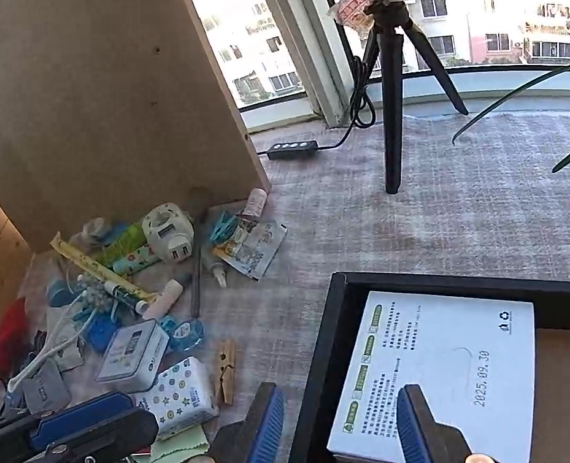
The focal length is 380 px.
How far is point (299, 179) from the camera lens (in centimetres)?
43.9

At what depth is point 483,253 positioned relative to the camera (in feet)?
0.953

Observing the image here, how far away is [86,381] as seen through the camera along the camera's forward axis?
39.1 centimetres

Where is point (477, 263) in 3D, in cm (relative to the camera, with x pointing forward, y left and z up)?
(28.8, -16.1, -2.3)

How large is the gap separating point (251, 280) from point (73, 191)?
1.129ft

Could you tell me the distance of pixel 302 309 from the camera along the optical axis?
1.076 ft

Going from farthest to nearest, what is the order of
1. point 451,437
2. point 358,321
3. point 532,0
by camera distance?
point 532,0 > point 358,321 > point 451,437

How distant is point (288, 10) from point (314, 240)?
252mm

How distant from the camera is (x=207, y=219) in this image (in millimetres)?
450

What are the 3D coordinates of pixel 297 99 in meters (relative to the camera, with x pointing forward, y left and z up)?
(0.517, -0.014, 0.190)

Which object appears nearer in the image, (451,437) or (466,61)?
(451,437)

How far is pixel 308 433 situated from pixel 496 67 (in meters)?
0.479

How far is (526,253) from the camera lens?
274 millimetres

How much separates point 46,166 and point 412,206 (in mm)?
515

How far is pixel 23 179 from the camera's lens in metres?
0.522

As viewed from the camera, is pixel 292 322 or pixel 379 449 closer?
pixel 379 449

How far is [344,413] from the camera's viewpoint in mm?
208

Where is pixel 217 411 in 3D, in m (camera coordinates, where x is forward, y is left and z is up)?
(0.294, 0.062, -0.150)

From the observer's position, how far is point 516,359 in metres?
0.190

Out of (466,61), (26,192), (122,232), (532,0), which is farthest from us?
(26,192)

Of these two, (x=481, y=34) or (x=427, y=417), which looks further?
(x=481, y=34)

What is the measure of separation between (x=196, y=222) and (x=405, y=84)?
31.6 centimetres

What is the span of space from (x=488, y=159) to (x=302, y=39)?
24.0 cm
